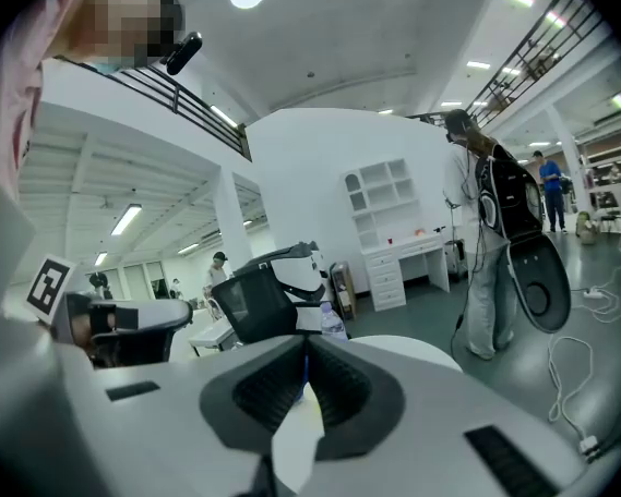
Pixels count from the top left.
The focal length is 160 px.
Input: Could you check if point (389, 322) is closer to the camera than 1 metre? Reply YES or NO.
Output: NO
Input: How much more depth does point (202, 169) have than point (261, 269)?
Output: 0.55 metres
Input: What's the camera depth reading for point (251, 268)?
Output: 1.29 metres
